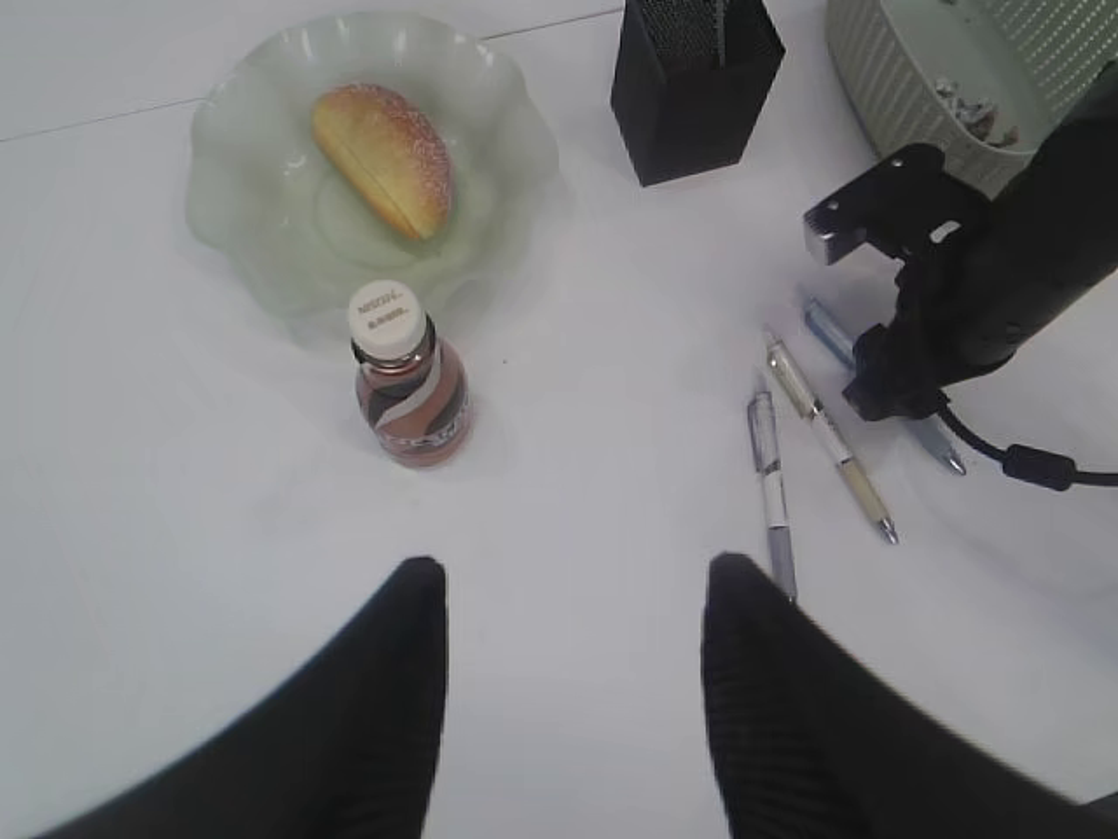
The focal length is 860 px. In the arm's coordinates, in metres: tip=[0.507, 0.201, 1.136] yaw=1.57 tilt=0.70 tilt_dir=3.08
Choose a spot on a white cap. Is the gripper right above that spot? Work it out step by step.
White cap: at (386, 313)
Spot straight below the gripper: (531, 669)
Offset right in the picture ~ -0.067 m
Offset up in the picture ~ 0.140 m
Picture right, in the arm's axes = (cos(yaw), sin(yaw)) = (cos(1.57), sin(1.57)) = (0.001, 1.000)
Picture up, in the arm's axes = (-sin(yaw), cos(yaw)) = (-1.000, 0.001)
Move = offset right * picture right + offset up * picture up = -0.067 * (0.001, 1.000) + 0.140 * (-1.000, 0.001) = (-0.140, -0.067) m
New position = tip + move = (0.507, 0.201) + (-0.140, -0.067) = (0.367, 0.134) m
Length of the move = sqrt((-0.140)**2 + (-0.067)**2) = 0.155 m
Lined up (within 0.02 m)? 0.155 >= 0.02, so no
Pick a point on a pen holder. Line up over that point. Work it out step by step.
Pen holder: at (727, 70)
Spot straight below the gripper: (531, 669)
Offset right in the picture ~ 0.101 m
Offset up in the picture ~ 0.318 m
Picture right, in the arm's axes = (cos(yaw), sin(yaw)) = (cos(1.57), sin(1.57)) = (0.001, 1.000)
Picture up, in the arm's axes = (-sin(yaw), cos(yaw)) = (-1.000, 0.001)
Move = offset right * picture right + offset up * picture up = 0.101 * (0.001, 1.000) + 0.318 * (-1.000, 0.001) = (-0.318, 0.101) m
New position = tip + move = (0.507, 0.201) + (-0.318, 0.101) = (0.189, 0.302) m
Length of the move = sqrt((-0.318)**2 + 0.101**2) = 0.334 m
Lined up to begin with (within 0.02 m)? 0.334 >= 0.02, so no
